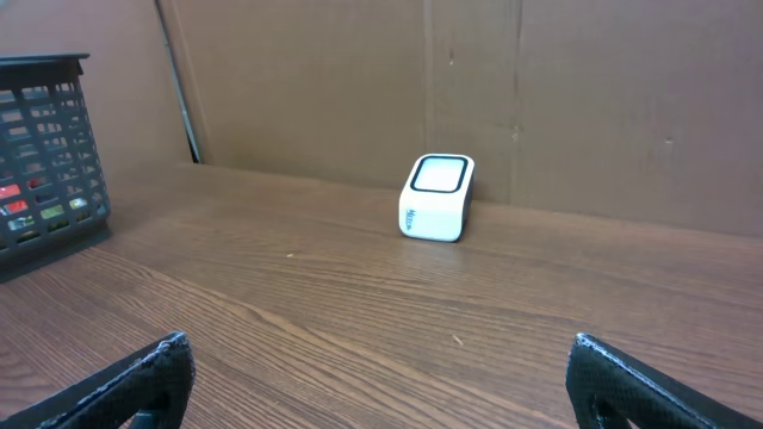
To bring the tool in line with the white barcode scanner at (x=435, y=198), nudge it right.
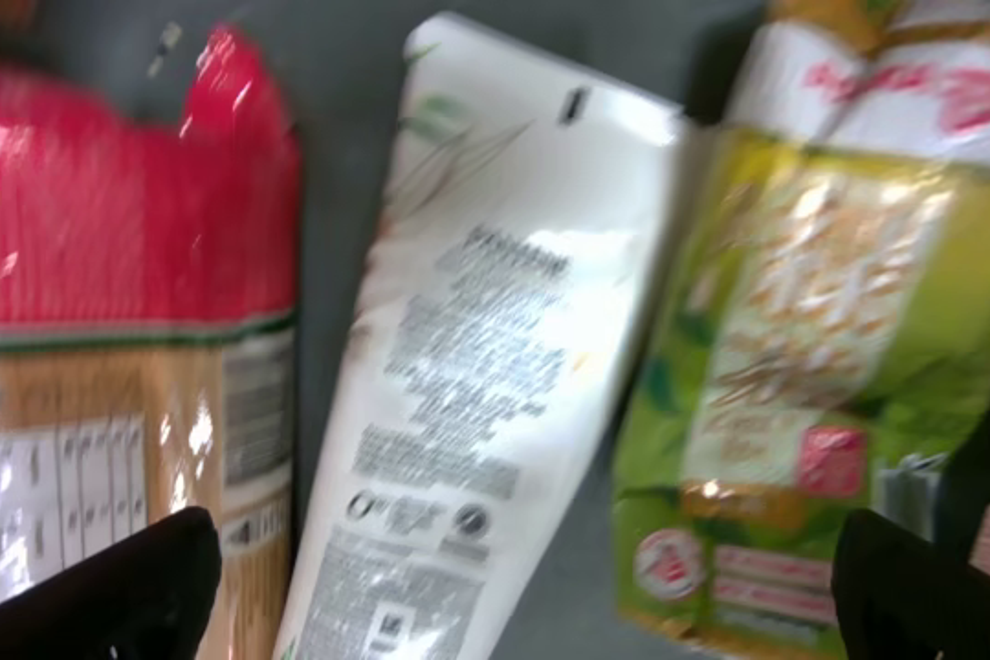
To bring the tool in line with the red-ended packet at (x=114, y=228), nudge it left.
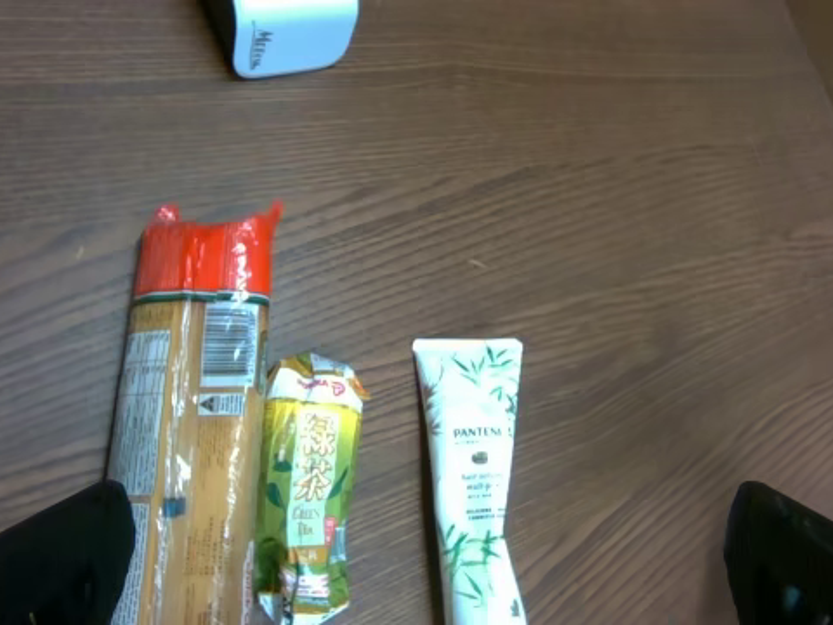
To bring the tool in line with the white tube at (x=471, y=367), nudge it right.
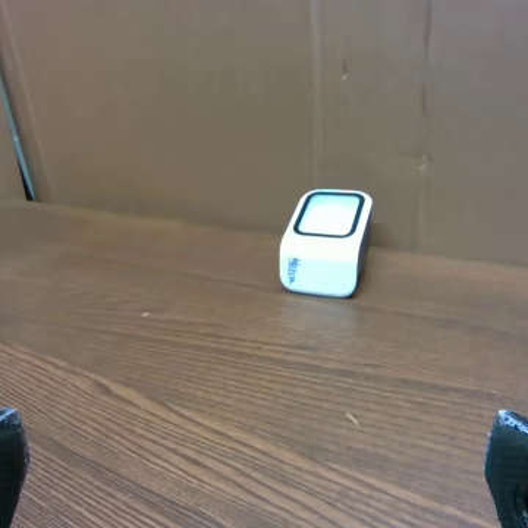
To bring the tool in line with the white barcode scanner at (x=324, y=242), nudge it right.
